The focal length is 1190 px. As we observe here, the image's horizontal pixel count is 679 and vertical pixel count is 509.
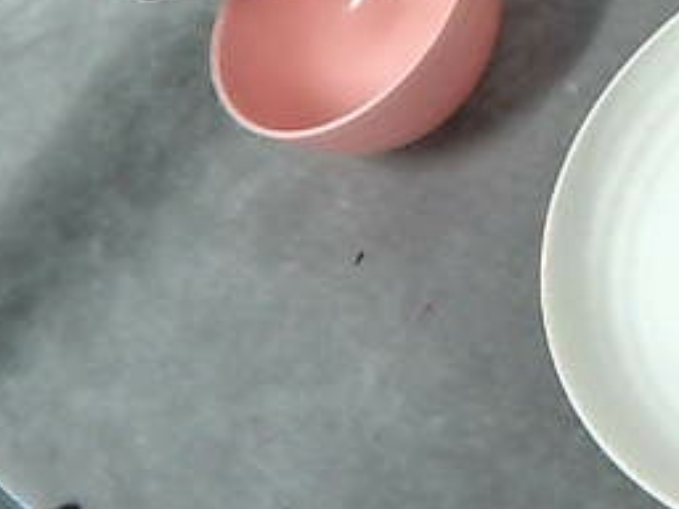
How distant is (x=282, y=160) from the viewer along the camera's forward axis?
51.4 cm

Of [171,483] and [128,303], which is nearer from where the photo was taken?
[171,483]

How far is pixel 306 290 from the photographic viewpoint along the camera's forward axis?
474 mm

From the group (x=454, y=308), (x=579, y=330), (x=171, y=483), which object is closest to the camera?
(x=579, y=330)

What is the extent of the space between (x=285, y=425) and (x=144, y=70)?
22.5 centimetres

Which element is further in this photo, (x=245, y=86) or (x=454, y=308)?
(x=245, y=86)

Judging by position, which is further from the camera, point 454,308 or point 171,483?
point 171,483

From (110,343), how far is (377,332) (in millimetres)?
139

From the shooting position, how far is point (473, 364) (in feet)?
1.35

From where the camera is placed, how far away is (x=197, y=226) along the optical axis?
527mm

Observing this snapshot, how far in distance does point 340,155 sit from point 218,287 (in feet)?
0.24

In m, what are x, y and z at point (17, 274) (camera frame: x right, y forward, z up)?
(-0.147, 0.588, -0.009)

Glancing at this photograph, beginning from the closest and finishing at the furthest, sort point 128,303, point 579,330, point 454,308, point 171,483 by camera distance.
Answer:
point 579,330 → point 454,308 → point 171,483 → point 128,303

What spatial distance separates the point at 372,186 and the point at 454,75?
2.59 inches

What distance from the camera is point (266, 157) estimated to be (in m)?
0.52

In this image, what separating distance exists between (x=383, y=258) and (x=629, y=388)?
12.6 cm

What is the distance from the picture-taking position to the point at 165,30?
604 mm

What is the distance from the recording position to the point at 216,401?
477 mm

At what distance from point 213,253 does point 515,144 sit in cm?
14.4

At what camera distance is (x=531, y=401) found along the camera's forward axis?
1.284 ft

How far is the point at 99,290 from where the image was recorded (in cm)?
54.7

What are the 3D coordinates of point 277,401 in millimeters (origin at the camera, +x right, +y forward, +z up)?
(-23, 458, -55)

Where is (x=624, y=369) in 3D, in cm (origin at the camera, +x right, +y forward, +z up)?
(8.8, 36.5, -3.6)
